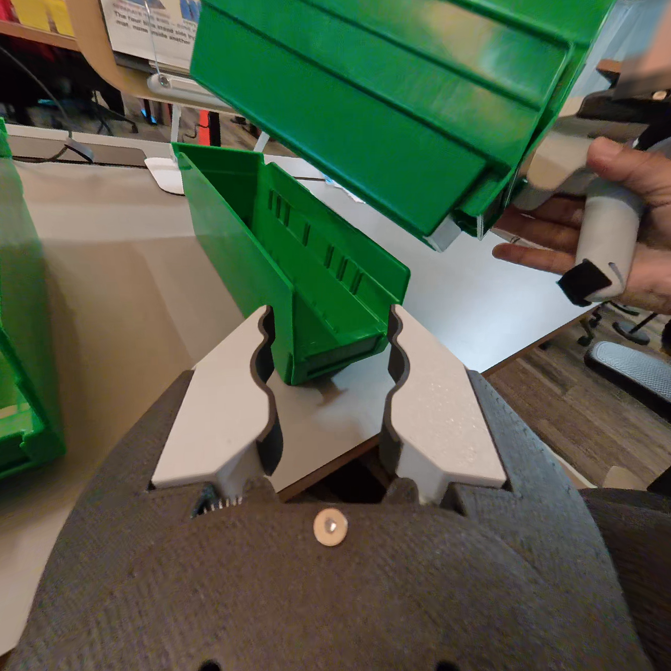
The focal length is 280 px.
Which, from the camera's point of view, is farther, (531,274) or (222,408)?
(531,274)

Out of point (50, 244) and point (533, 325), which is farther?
point (533, 325)

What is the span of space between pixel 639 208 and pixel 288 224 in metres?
0.298

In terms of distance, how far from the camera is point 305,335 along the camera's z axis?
11.24 inches

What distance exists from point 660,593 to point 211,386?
9.68 inches

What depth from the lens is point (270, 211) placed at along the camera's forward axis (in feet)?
1.167

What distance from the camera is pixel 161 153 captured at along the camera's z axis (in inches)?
22.26

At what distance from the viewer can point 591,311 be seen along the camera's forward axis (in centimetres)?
52.6

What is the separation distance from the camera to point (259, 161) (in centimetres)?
35.7

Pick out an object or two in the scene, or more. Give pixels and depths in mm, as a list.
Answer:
- raised bin (363,120): 183 mm
- table (472,308): 408 mm

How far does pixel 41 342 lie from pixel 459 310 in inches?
16.62

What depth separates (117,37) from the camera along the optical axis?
0.316 metres

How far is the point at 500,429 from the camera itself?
0.073 m

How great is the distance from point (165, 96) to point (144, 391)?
1.268 feet

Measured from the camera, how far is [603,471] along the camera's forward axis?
3.825ft

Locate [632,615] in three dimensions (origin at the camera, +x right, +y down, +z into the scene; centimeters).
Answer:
(15.4, 14.5, 14.6)

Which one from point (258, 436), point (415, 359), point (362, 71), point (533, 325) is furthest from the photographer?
point (533, 325)

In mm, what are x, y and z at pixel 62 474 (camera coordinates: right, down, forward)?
(-153, 78, 158)
